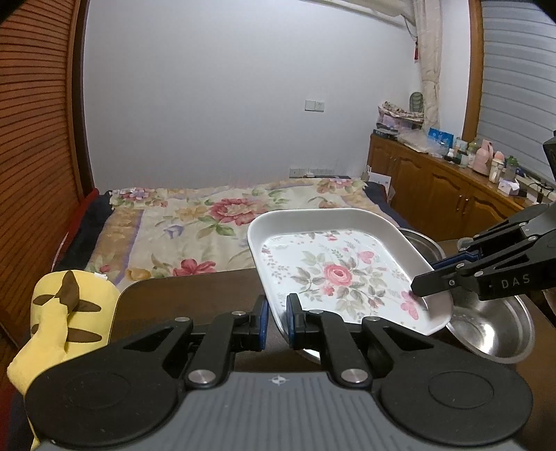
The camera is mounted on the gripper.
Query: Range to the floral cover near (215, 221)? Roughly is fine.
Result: ~100 centimeters
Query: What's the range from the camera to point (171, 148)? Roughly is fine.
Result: ~175 centimeters
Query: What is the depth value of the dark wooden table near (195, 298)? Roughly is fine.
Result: ~31 centimeters
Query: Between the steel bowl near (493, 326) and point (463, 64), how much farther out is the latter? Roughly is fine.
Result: ~100 centimeters
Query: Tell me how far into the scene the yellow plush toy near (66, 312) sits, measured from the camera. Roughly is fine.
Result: ~30 centimeters
